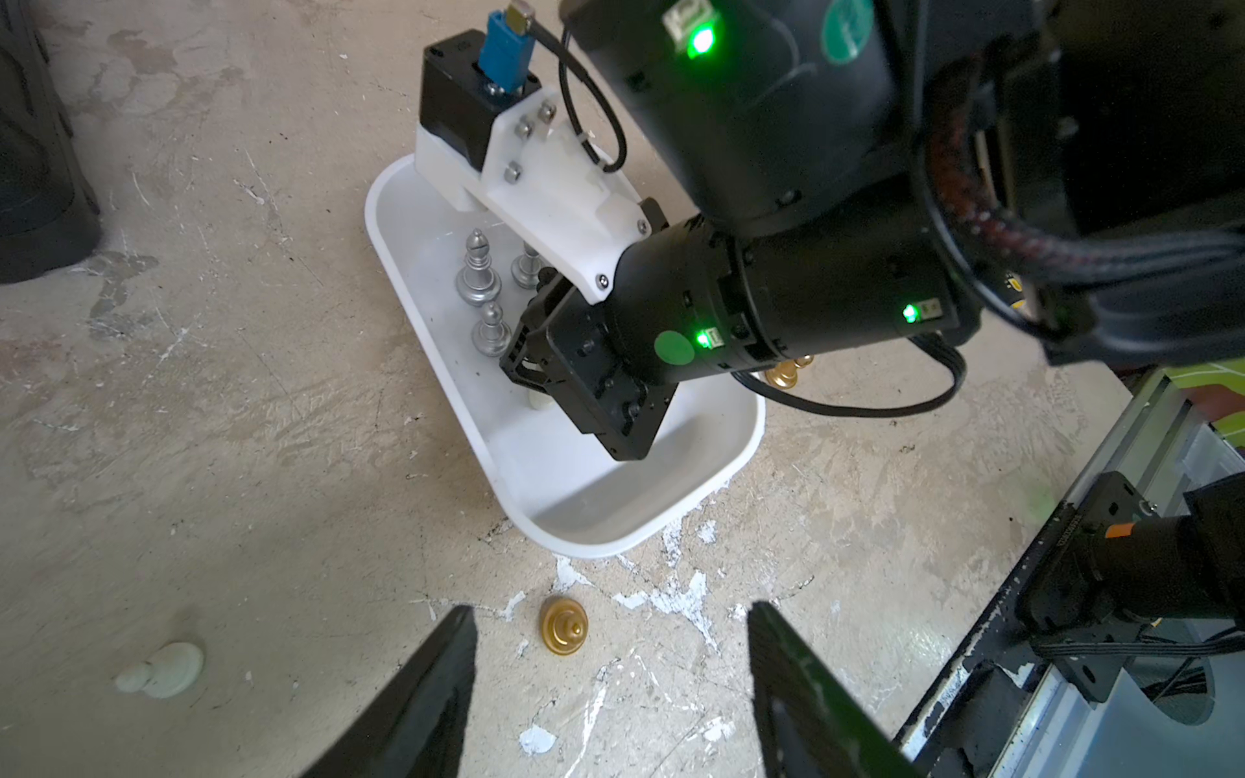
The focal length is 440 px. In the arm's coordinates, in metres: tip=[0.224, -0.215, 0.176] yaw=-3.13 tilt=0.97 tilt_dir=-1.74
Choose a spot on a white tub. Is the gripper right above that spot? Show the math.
White tub: at (607, 498)
Where the gripper would land: (540, 624)
Offset right in the image ≈ 0.037 m
Offset up in the image ≈ 0.066 m
Image right, in the arm's axes = (cos(yaw), sin(yaw)) = (cos(-3.13), sin(-3.13)) = (-1.000, -0.012)
Image up, in the arm's axes = (-sin(yaw), cos(yaw)) = (0.012, -1.000)
Move = offset right × image right + offset up × image up = 0.037 × (-1.000, -0.012) + 0.066 × (0.012, -1.000) = (-0.036, -0.066) m
Target = tip + move = (0.224, -0.215) + (-0.036, -0.066) = (0.188, -0.281) m
Length of the move = √((-0.036)² + (-0.066)²) = 0.075 m
Lined up (within 0.02 m)? 0.075 ≥ 0.02, so no
